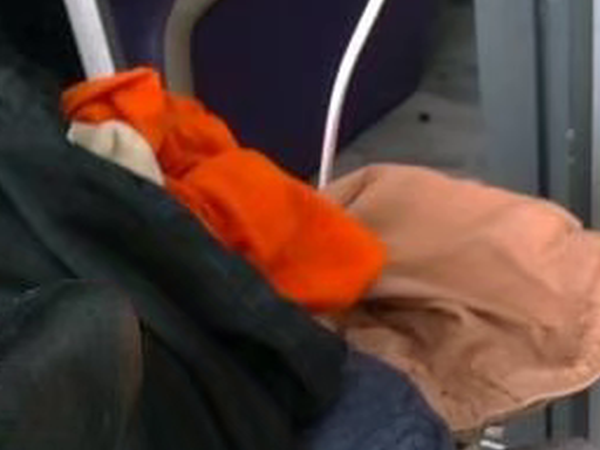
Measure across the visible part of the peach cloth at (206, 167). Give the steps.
Real size ≈ 13.4 cm
Opposite edges: (97, 80), (362, 292)
Size in the image = √((362 - 97)² + (292 - 80)²) = 339 px
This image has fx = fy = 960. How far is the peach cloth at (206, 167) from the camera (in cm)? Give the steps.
Depth = focal length · real size / size in the image = 960 · 13.4 / 339 = 37.9 cm
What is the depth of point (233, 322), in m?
0.276
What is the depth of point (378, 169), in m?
0.460
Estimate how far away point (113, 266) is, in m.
0.271
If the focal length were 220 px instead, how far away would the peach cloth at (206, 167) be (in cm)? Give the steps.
Depth = focal length · real size / size in the image = 220 · 13.4 / 339 = 8.7 cm
